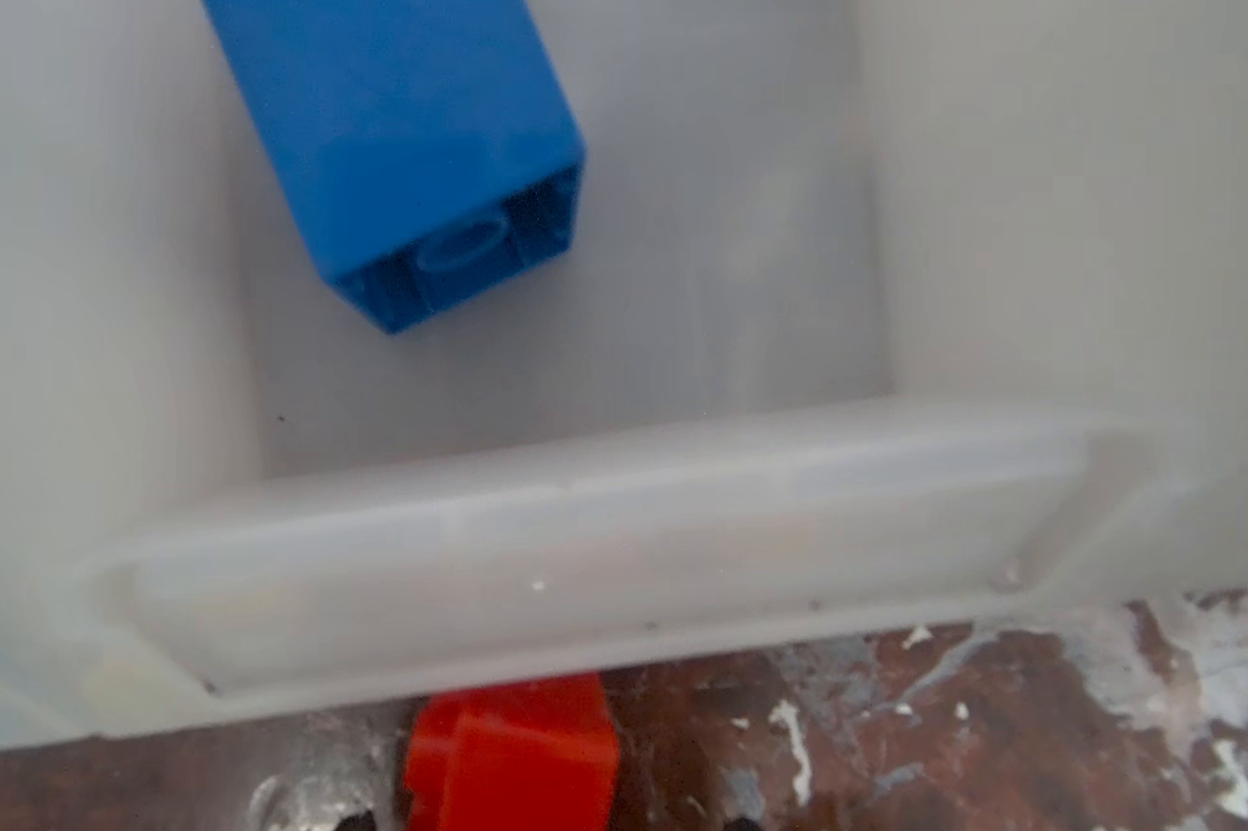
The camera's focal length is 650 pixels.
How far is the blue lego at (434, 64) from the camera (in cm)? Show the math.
True size ≈ 3.2 cm
Edges: (260, 137), (533, 23)
Apparent size = √((533 - 260)² + (137 - 23)²) = 296 px
Distance = focal length · true size / apparent size = 650 · 3.2 / 296 = 7.0 cm
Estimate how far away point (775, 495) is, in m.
0.06
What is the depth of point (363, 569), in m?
0.06
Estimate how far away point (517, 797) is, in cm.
7.5
